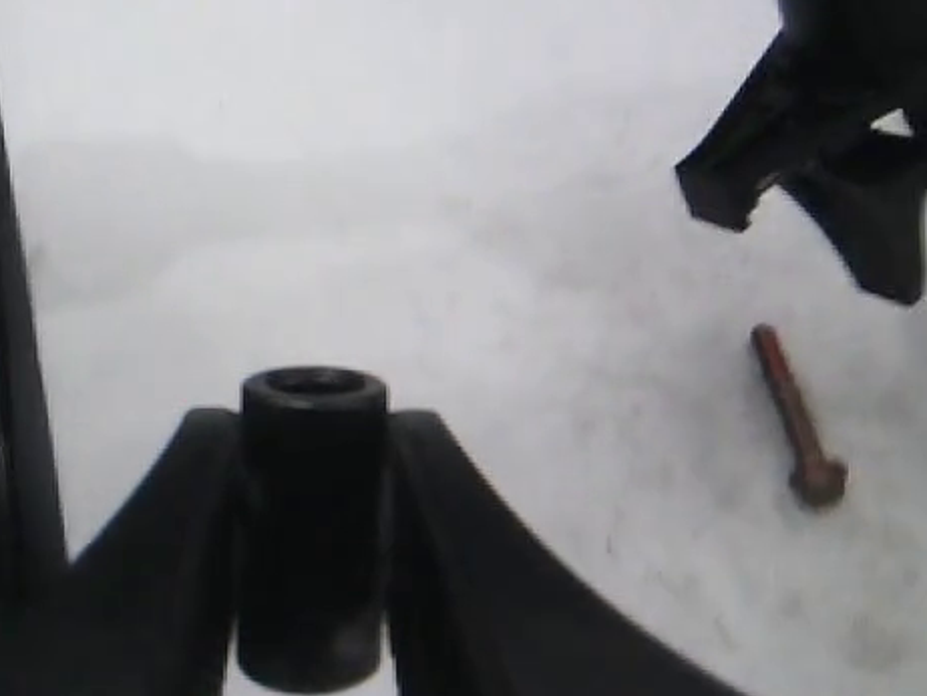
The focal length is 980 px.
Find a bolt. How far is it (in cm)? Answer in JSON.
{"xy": [793, 415], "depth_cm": 38.2}
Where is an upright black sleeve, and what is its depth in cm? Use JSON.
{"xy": [310, 513], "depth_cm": 10.5}
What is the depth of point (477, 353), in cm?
42.0
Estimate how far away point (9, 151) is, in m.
0.524
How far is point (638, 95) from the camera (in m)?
0.509
